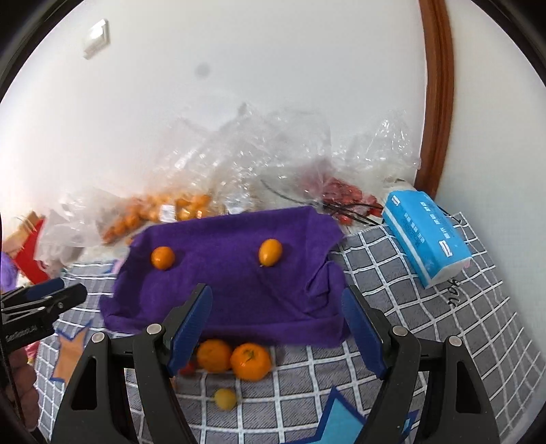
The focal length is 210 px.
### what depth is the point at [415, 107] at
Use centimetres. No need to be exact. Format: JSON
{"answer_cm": 37}

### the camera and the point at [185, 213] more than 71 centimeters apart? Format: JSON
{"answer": false}

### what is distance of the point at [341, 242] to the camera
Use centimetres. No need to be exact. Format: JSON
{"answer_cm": 33}

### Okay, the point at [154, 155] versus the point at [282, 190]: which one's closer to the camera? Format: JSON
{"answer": "point at [282, 190]"}

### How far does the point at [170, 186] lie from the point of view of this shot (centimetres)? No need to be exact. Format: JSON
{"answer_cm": 40}

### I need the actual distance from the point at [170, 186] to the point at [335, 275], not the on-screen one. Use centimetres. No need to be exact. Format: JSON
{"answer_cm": 37}

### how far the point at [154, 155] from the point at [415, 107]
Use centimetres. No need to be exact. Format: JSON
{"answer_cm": 65}

